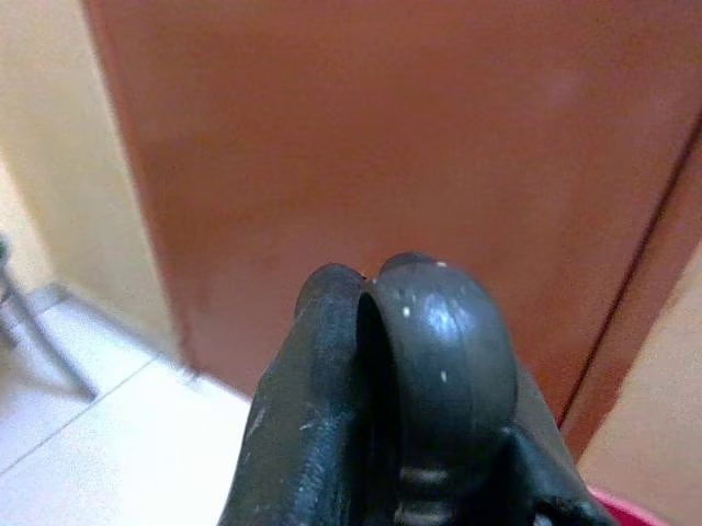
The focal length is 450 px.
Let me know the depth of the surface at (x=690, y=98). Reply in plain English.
From the lens, the surface at (x=690, y=98) is about 32.4 centimeters away.
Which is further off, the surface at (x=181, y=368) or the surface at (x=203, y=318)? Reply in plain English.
Of the pair the surface at (x=181, y=368) and the surface at (x=203, y=318), the one farther out is the surface at (x=181, y=368).
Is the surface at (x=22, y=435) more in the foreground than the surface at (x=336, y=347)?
no
